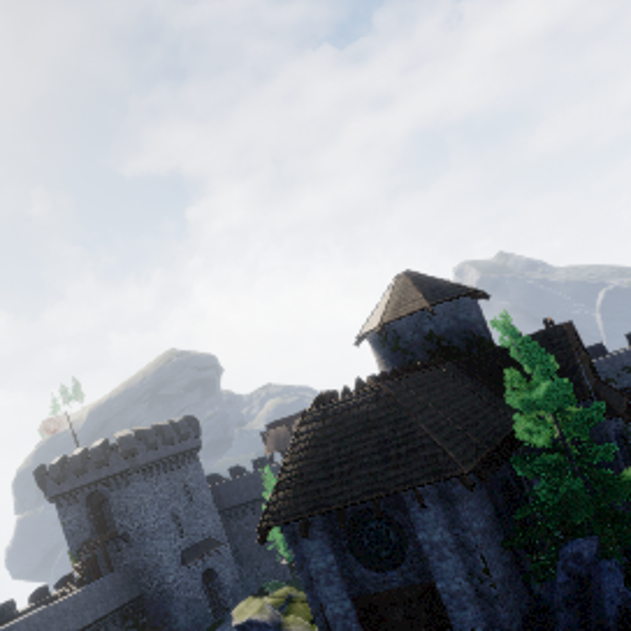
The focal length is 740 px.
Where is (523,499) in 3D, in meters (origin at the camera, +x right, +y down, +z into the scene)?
(7.34, 6.89, 28.40)

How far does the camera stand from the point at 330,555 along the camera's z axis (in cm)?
2361

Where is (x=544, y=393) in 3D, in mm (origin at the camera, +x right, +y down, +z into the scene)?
(6610, 2451, 23508)

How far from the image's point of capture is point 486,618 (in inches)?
867

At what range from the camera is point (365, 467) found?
2346cm

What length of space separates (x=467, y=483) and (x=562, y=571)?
11.4 ft

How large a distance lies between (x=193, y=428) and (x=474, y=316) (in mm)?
38432

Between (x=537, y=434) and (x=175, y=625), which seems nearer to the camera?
(x=537, y=434)

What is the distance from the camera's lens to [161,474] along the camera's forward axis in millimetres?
61887

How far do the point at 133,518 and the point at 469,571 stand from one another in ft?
141

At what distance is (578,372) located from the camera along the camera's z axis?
32706mm

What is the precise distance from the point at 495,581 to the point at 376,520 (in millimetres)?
3766

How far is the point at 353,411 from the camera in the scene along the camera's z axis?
81.3 feet

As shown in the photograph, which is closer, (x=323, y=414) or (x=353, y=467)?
(x=353, y=467)

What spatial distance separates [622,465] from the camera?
32.3m

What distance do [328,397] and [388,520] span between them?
183 inches

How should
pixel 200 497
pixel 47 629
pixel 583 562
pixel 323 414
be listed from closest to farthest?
1. pixel 583 562
2. pixel 323 414
3. pixel 47 629
4. pixel 200 497

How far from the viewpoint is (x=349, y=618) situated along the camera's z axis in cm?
2339

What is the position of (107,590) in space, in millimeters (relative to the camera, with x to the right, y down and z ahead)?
(-16418, 21758, 55337)

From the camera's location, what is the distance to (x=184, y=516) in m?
62.5

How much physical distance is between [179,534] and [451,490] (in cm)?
4371

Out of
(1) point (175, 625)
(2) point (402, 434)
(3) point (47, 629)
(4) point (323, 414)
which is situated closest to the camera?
(2) point (402, 434)
